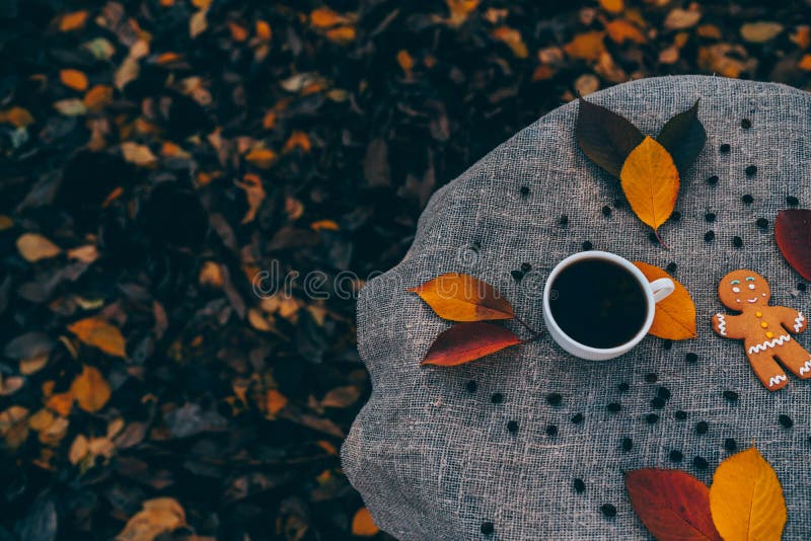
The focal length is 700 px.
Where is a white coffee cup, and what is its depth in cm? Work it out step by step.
Position in the image: (646, 287)
Edges: (548, 330), (668, 278)
Size in pixels = √((668 - 548)² + (330 - 278)²) = 131 px
True size ≈ 9.8 cm
Distance from the camera = focal length · true size / size in pixels = 700 · 9.8 / 131 = 52.4 cm
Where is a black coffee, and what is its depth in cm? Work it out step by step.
Position in the image: (598, 303)
Edges: (551, 284), (644, 323)
Size in pixels = √((644 - 551)² + (323 - 284)²) = 101 px
True size ≈ 7.6 cm
Distance from the camera = focal length · true size / size in pixels = 700 · 7.6 / 101 = 52.7 cm
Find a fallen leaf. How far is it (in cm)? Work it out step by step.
Position in the image: (463, 298)
Edges: (410, 289), (512, 309)
Size in pixels = √((512 - 410)² + (309 - 289)²) = 104 px
True size ≈ 8.4 cm
Distance from the camera = focal length · true size / size in pixels = 700 · 8.4 / 104 = 56.5 cm
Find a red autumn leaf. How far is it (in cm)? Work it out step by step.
Position in the image: (468, 343)
Edges: (423, 359), (512, 332)
Size in pixels = √((512 - 423)² + (359 - 332)²) = 93 px
True size ≈ 7.3 cm
Distance from the camera = focal length · true size / size in pixels = 700 · 7.3 / 93 = 54.9 cm
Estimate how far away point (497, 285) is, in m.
0.573
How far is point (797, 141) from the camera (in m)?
0.586
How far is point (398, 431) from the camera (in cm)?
56.5
